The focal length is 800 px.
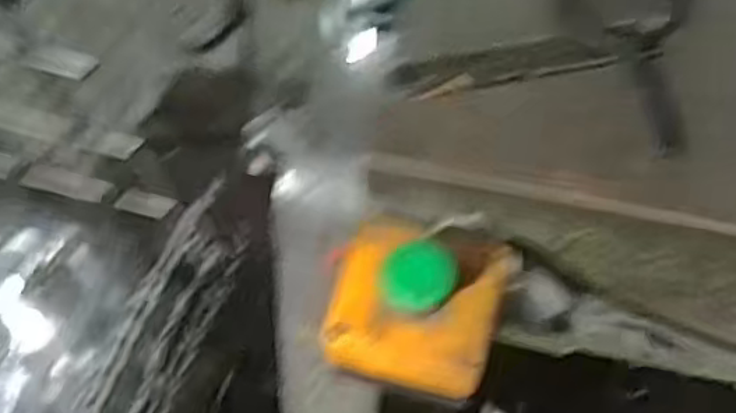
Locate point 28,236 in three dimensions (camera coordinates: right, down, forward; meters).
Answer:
(-0.288, 0.025, 0.680)

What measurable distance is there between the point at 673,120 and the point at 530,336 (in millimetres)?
209

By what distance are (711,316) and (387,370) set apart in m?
0.188

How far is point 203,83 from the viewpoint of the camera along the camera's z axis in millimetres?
1444

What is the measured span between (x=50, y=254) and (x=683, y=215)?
0.519 metres

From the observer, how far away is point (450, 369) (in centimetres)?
39.1

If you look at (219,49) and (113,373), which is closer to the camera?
(113,373)

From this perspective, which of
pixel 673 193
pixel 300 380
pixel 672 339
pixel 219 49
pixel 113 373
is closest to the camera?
pixel 673 193

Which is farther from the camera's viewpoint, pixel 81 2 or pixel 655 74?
pixel 81 2

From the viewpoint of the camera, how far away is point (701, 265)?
408mm

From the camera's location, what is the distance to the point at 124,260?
731 mm

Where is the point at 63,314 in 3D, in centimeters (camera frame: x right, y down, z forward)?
(-26.6, 9.5, 70.1)

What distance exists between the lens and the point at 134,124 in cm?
140.6

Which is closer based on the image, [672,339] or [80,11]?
[672,339]

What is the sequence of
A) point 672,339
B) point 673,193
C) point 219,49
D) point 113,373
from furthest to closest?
point 219,49, point 113,373, point 672,339, point 673,193

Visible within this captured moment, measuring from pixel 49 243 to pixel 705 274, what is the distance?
525 mm

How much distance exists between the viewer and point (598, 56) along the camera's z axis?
40.3cm

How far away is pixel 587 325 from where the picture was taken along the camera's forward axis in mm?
494

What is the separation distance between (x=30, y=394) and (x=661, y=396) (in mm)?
773

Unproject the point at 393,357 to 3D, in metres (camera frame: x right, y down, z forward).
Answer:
(0.012, 0.074, 0.390)

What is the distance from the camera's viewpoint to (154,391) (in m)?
0.736

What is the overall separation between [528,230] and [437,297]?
0.221 feet

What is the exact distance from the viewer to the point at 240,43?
1.398m
